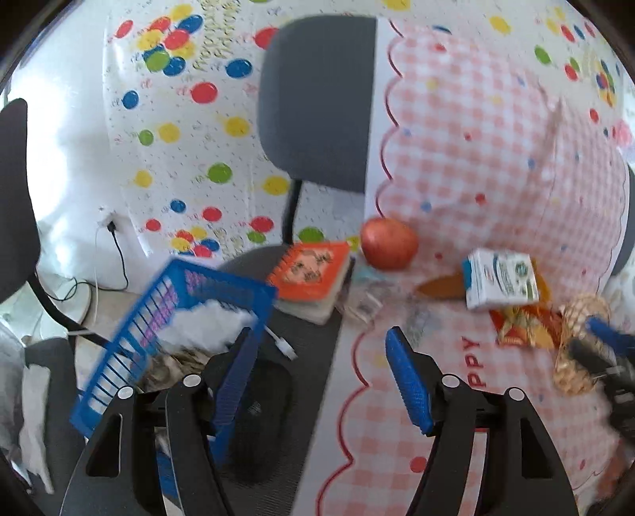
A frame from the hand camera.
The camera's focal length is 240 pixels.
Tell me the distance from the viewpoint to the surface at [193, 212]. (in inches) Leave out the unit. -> 20.6
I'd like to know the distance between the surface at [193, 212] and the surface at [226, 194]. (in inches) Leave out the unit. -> 4.4
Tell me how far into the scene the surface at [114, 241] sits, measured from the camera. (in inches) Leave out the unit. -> 24.4
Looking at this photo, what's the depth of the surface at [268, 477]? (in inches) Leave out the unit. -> 5.2
